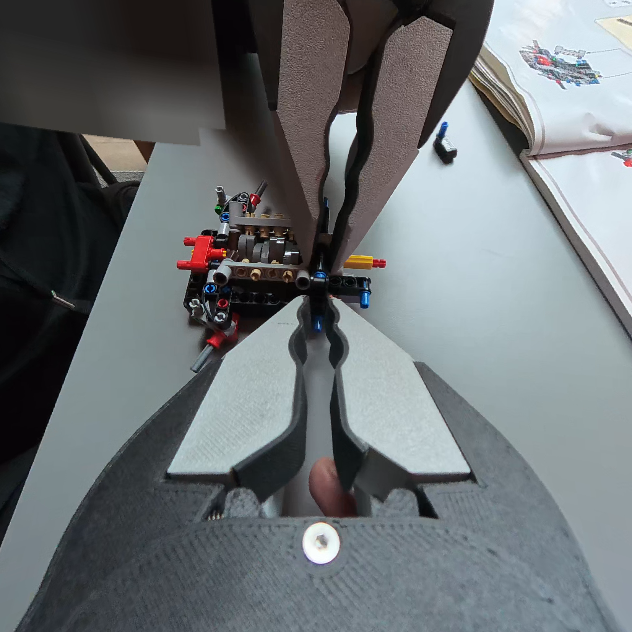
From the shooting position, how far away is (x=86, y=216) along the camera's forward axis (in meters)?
0.28

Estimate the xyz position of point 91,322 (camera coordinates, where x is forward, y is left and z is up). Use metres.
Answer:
(0.183, 0.132, -0.005)

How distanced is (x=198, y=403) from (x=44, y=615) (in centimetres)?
4.3

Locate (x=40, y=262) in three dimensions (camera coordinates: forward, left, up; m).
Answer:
(0.219, 0.191, 0.036)

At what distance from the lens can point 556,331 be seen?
0.17 meters

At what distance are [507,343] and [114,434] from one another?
8.37 inches

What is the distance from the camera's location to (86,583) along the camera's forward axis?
46mm

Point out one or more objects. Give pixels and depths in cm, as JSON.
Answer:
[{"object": "lego model", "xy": [254, 266], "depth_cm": 15.4}, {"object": "open instruction booklet", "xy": [587, 95], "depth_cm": 23.8}]

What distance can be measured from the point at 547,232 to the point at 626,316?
0.07 m

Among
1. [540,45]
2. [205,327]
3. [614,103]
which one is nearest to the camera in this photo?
[205,327]

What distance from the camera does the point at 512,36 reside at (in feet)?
0.96

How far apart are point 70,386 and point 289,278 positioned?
0.13m

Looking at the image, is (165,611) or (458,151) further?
(458,151)

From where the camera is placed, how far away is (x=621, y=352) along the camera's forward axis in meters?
0.16

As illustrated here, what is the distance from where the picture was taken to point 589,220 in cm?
19.7

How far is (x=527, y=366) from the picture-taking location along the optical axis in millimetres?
161

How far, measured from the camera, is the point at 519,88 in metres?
0.23

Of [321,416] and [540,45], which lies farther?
[540,45]
